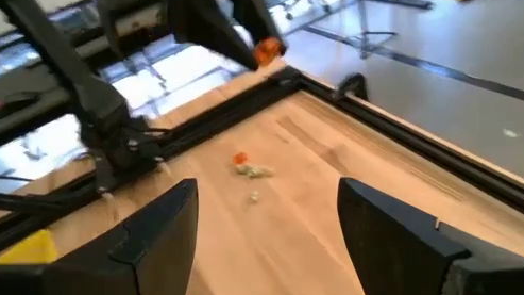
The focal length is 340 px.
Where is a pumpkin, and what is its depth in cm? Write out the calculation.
Position in the image: (266, 49)
Edges: (255, 58), (280, 42)
Size in pixels = sqrt((280 - 255)^2 + (58 - 42)^2) = 30 px
Real size: about 2.3 cm
Distance from the camera = focal length * real size / size in pixels = 340 * 2.3 / 30 = 26.1 cm
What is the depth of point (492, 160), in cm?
143.3
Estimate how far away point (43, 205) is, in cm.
57.3
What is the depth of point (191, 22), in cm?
27.2
